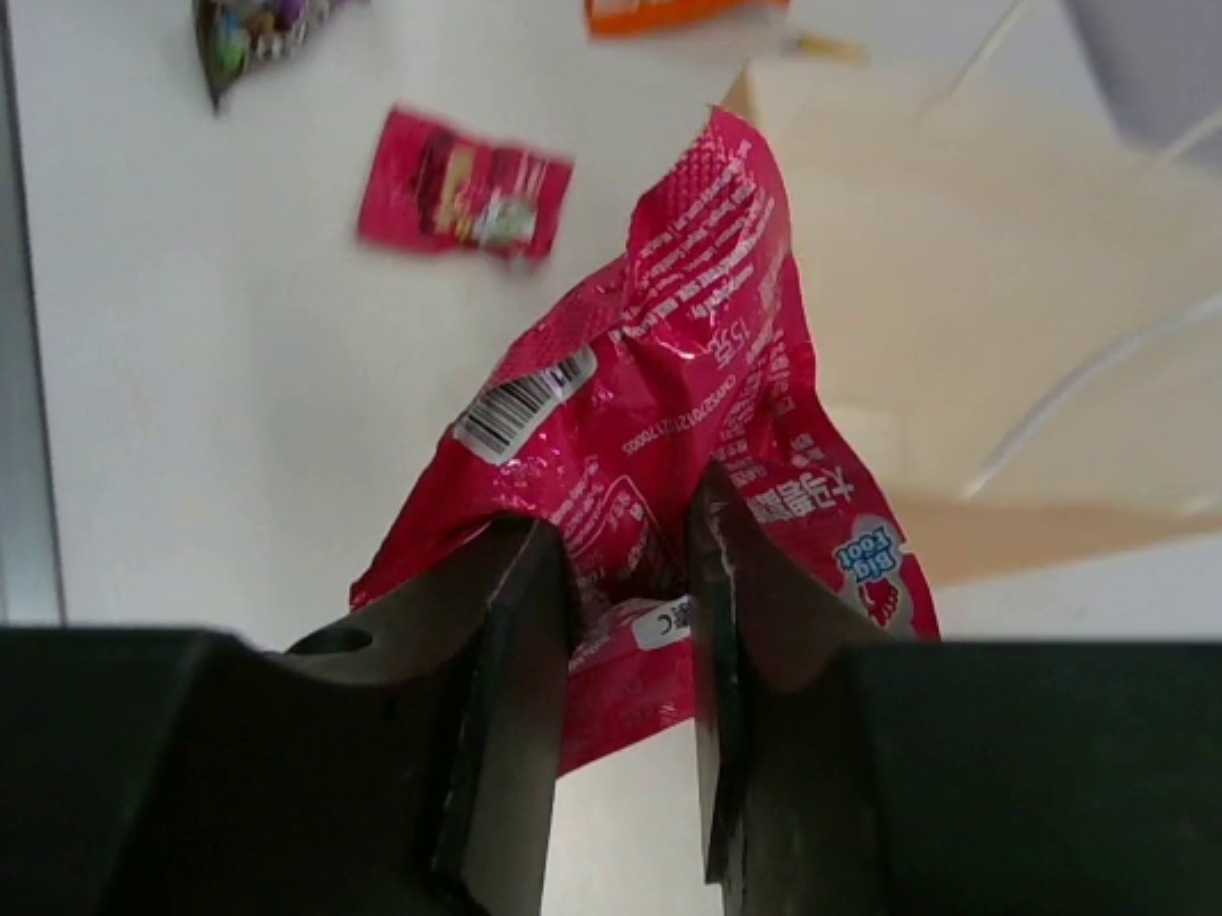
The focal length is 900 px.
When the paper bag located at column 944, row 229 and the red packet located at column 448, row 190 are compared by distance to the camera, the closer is the paper bag.
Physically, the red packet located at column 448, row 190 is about 10.5 centimetres in length.
